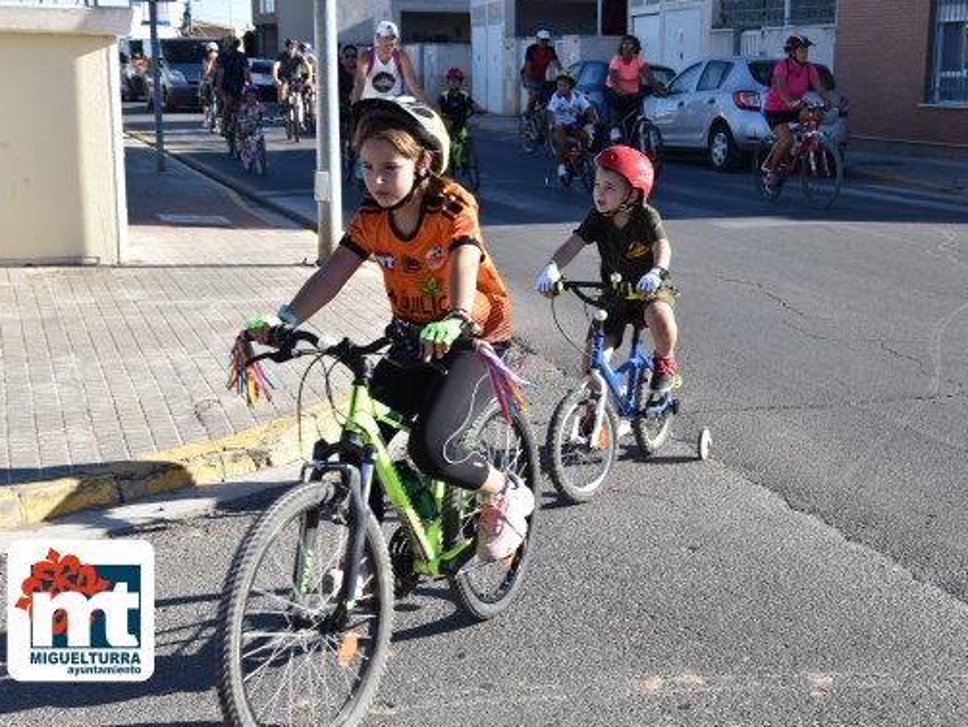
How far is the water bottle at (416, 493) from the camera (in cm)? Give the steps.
Edges: (406, 460), (430, 520)
Real size ≈ 19.9 cm
Apparent size = sqrt((430 - 406)^2 + (520 - 460)^2) = 65 px
Focal length ≈ 1330 px
Distance = focal length * real size / apparent size = 1330 * 19.9 / 65 = 407.2 cm
